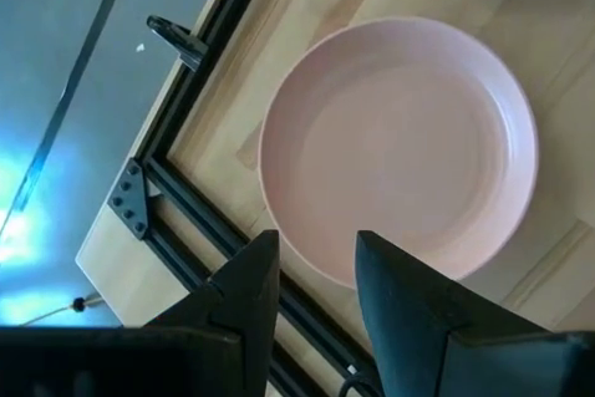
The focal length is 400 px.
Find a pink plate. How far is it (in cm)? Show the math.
Location: (401, 152)
Opposite edges: (258, 162), (537, 139)
Apparent span = √((537 − 258)² + (162 − 139)²) = 280 px
True span ≈ 19.7 cm
Distance from the camera = focal length × true span / apparent span = 400 × 19.7 / 280 = 28.1 cm
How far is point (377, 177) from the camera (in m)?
0.315
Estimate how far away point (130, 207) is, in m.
0.410
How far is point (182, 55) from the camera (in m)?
0.369
